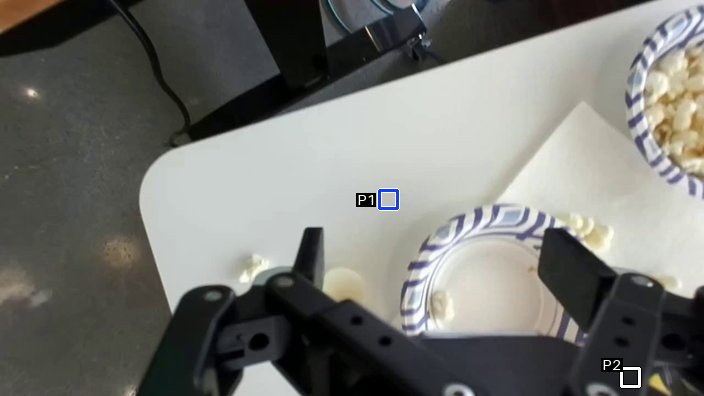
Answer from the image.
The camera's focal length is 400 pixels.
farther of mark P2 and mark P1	Mark P1
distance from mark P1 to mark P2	0.256 metres
